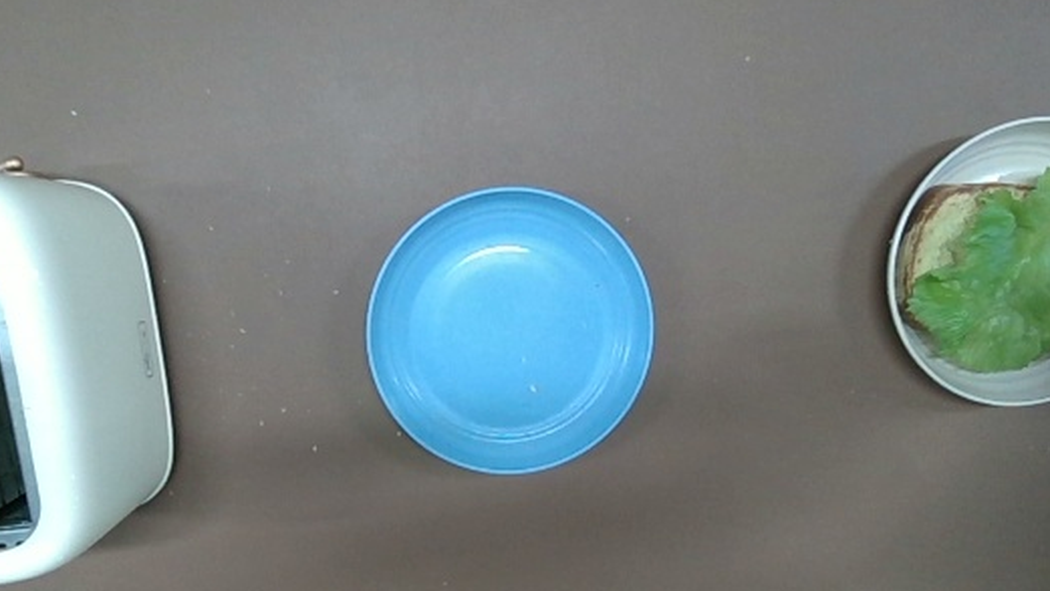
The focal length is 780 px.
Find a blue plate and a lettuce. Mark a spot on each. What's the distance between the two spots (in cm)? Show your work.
Blue plate: pixel (512, 307), depth ≈ 55.4 cm
Lettuce: pixel (992, 307), depth ≈ 53.2 cm
Difference in the image plane ≈ 32.8 cm
Depth difference = 55.4 − 53.2 = 2.2 cm
Total distance = √(difference in the image plane² + depth difference²) = √(32.8² + 2.2²) = 32.9 cm
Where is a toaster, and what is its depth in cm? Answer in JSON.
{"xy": [15, 277], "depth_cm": 39.3}
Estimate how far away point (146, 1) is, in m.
0.520
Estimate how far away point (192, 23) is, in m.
0.523
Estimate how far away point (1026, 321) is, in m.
0.537
